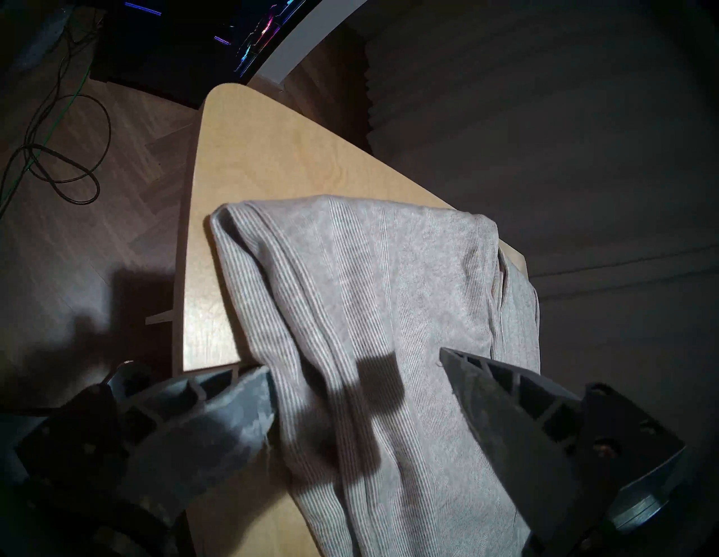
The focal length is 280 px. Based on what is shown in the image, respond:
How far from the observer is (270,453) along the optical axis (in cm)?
9.8

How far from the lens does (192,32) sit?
571 millimetres

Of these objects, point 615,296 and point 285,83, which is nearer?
point 615,296

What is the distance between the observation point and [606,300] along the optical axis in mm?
763

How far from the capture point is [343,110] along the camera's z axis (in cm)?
140.8

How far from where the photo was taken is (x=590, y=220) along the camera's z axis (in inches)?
31.74

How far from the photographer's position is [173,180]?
760 mm

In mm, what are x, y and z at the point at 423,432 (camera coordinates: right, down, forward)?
(40, 89, 149)

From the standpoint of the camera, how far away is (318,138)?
149 millimetres

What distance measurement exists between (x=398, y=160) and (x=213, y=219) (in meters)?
1.433

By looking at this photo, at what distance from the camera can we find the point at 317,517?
0.098 m

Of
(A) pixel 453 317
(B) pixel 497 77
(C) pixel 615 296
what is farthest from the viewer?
(B) pixel 497 77

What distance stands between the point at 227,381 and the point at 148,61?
99.5cm

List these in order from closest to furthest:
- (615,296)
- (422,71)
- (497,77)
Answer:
(615,296), (497,77), (422,71)

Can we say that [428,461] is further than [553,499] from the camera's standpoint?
Yes

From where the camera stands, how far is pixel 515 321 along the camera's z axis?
36.0 cm

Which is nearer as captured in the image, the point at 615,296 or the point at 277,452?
the point at 277,452

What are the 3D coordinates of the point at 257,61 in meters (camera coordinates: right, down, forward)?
(-0.272, -0.613, 0.692)

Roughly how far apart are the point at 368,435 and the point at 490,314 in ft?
0.616

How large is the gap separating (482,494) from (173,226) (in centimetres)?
89.5

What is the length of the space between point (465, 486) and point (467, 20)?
176.2 cm

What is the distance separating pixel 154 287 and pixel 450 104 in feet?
4.521

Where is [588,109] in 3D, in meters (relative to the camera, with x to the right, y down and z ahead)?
(0.850, -0.601, 0.788)
